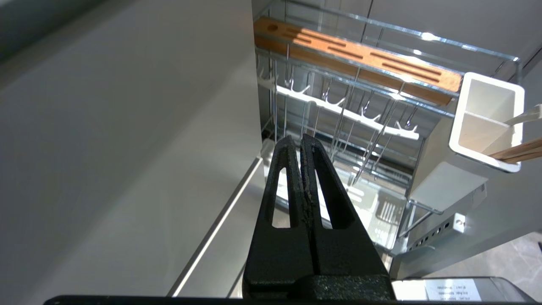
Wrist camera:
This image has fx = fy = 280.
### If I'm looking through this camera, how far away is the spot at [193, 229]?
approximately 37.3 cm

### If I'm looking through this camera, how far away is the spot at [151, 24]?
approximately 19.1 cm

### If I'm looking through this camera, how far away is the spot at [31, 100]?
approximately 14.4 cm

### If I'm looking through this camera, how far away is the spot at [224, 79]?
approximately 30.0 cm

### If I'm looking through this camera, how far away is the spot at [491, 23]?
approximately 48.9 cm

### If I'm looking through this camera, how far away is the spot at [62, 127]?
approximately 16.4 cm

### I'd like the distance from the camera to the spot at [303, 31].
approximately 47.6 cm

